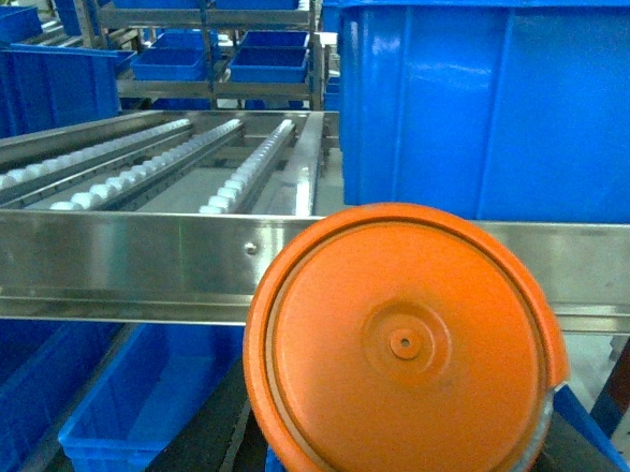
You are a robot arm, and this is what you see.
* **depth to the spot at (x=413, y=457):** 2.4 in.
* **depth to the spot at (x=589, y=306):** 13.9 in.
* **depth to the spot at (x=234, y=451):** 2.5 in.
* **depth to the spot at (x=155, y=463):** 2.4 in.
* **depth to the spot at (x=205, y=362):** 40.4 in.
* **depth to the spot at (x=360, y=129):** 12.4 in.
